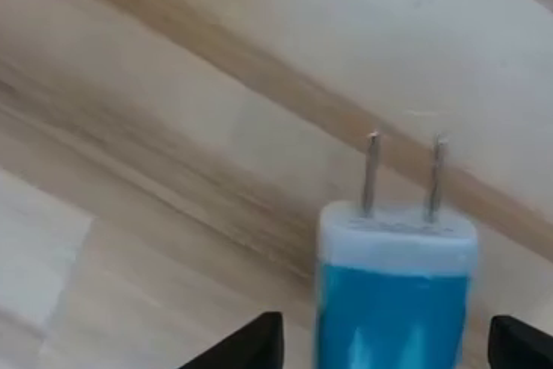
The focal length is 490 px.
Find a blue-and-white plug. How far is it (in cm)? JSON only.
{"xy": [395, 309], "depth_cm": 9.3}
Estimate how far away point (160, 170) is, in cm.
11.0
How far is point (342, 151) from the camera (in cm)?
10.9
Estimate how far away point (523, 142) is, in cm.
10.8
